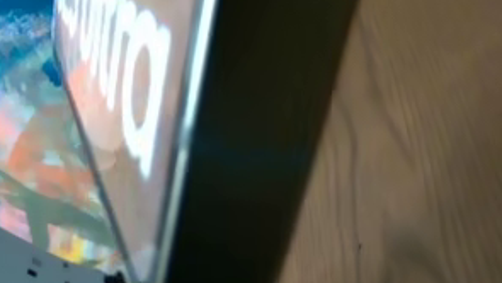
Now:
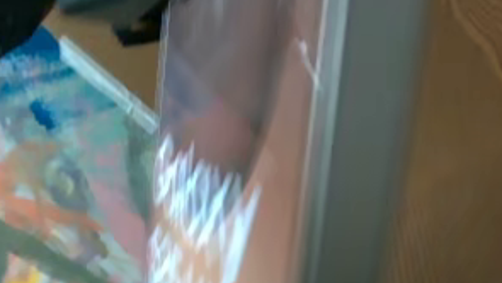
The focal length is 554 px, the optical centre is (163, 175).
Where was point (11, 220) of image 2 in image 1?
[44, 190]
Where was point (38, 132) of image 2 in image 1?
[55, 93]
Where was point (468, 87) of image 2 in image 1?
out of view
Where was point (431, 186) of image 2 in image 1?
[474, 63]
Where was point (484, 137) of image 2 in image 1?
out of view
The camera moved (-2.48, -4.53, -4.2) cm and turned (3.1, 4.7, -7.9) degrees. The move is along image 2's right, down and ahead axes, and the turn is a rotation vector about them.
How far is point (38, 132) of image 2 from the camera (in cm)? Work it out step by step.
In image 1: (55, 93)
Lens distortion: small
Without the rotation = (55, 93) rotated by (-3.1, -4.7, 7.9) degrees = (19, 105)
Disparity in y = 105 − 132 = -27 px
Pixels from centre = 105 − 175 = -70 px
Depth = (focal length × move down − pixels from centre × move ahead) / disparity = (554 × (-4.53) − (-70) × (-4.2)) / (-27) = (-2509.62 − 294) / (-27) = -2803.62 / (-27) = 103.8 cm
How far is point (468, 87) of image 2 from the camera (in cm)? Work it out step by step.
In image 1: out of view, so can't triangulate
Estimated depth ≈ 57.9 cm
